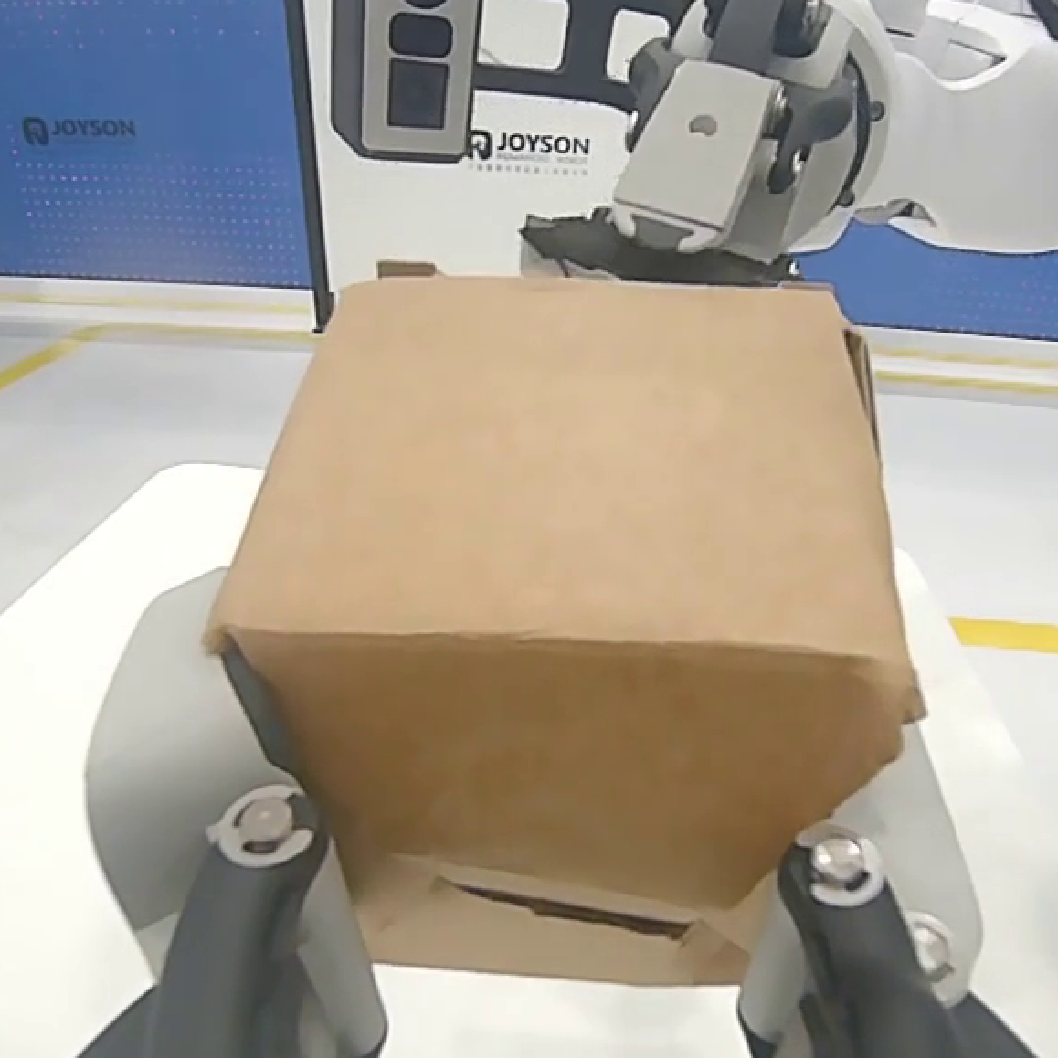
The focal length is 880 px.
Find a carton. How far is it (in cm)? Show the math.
Pixel: (567, 530)
Edges: (226, 580), (899, 608)
Span in the image = √((899 - 226)² + (608 - 580)²) = 674 px
Physical span ≈ 6.9 cm
Distance from the camera = focal length · physical span / span in the image = 880 · 6.9 / 674 = 9.0 cm
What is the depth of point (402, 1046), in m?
0.313
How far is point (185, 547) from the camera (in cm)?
59.1
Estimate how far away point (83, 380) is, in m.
2.568
